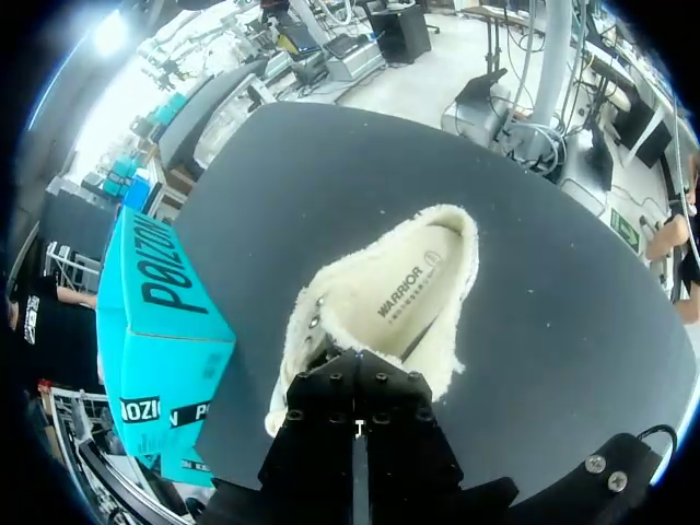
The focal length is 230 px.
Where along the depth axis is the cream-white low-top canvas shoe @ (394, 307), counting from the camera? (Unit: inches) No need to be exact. roughly 7 in
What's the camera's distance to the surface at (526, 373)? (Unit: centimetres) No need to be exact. roughly 15 cm
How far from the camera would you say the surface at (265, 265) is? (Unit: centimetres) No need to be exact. roughly 28 cm
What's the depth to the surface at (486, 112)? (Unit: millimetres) roughly 678 mm
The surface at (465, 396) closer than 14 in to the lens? yes
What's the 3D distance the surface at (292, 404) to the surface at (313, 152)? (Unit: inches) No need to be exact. roughly 13 in
